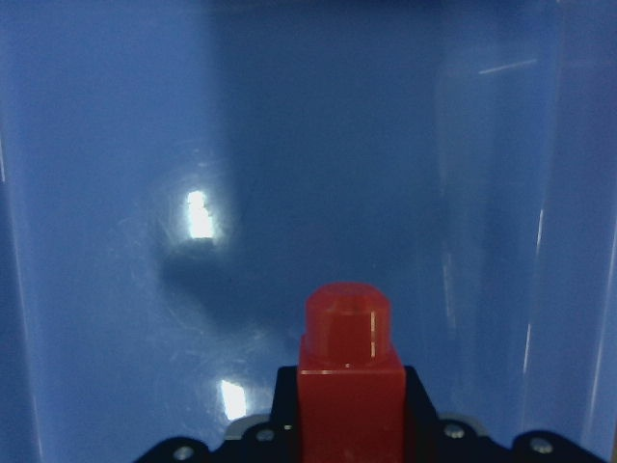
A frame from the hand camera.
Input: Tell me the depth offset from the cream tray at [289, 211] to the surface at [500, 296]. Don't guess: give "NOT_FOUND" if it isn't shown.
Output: NOT_FOUND
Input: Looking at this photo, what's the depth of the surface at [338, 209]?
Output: 0.181m
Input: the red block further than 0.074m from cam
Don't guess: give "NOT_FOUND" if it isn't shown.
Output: Yes
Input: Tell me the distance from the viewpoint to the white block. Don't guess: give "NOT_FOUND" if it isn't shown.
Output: NOT_FOUND
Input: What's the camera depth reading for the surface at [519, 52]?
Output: 0.178m
